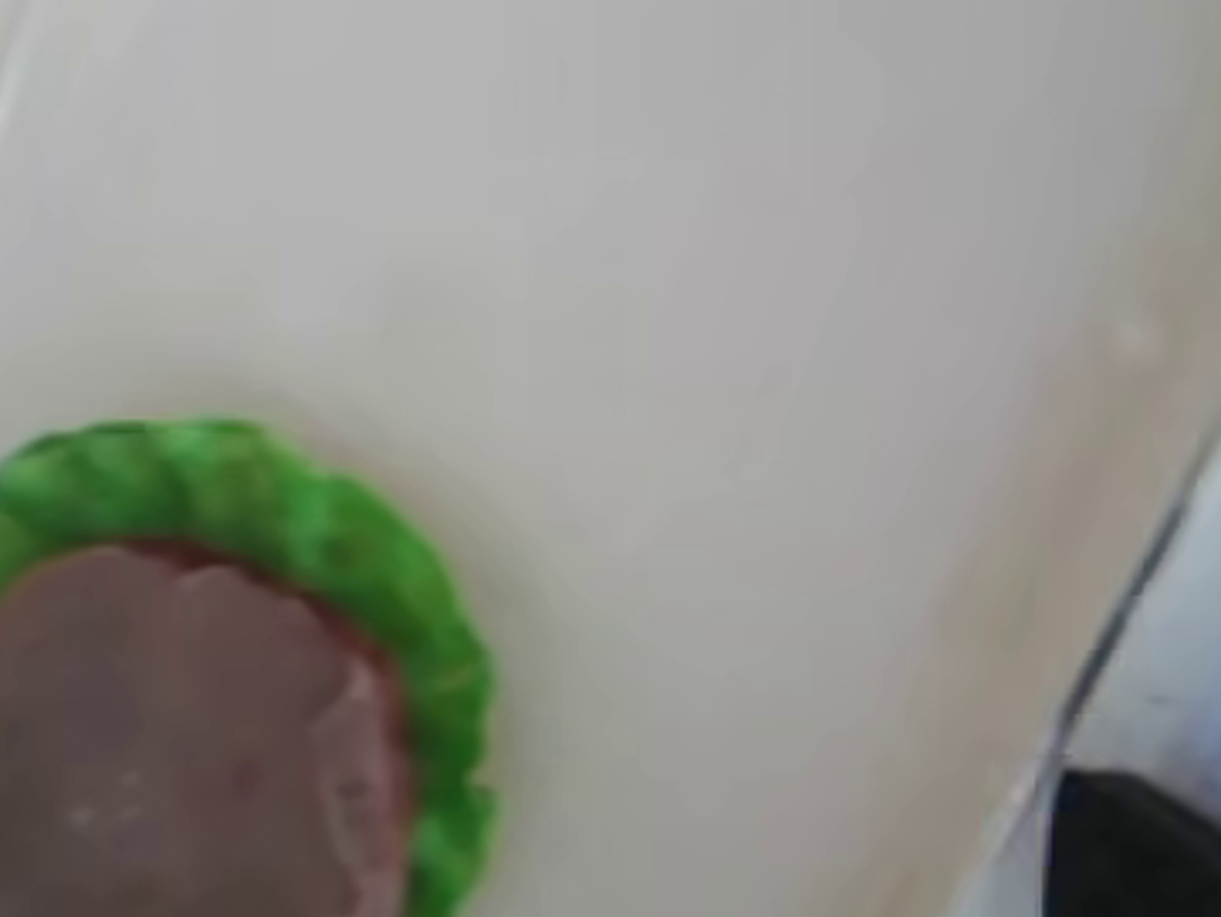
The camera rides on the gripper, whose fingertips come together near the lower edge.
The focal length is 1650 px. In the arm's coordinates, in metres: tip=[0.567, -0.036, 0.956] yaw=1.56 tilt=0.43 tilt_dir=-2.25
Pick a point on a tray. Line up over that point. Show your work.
Tray: pixel (766, 461)
Where the gripper would land: (826, 590)
Error right in the picture ~ -0.011 m
Error up in the picture ~ 0.022 m
Picture right, in the arm's axes = (cos(yaw), sin(yaw)) = (cos(1.56), sin(1.56)) = (0.011, 1.000)
Picture up, in the arm's axes = (-sin(yaw), cos(yaw)) = (-1.000, 0.011)
Move = error right * picture right + error up * picture up = -0.011 * (0.011, 1.000) + 0.022 * (-1.000, 0.011) = (-0.022, -0.011) m
Target = tip + move = (0.567, -0.036) + (-0.022, -0.011) = (0.545, -0.047) m
Length of the move = sqrt((-0.022)**2 + (-0.011)**2) = 0.025 m
Lined up before the move (within 0.02 m)? 0.025 >= 0.02, so no
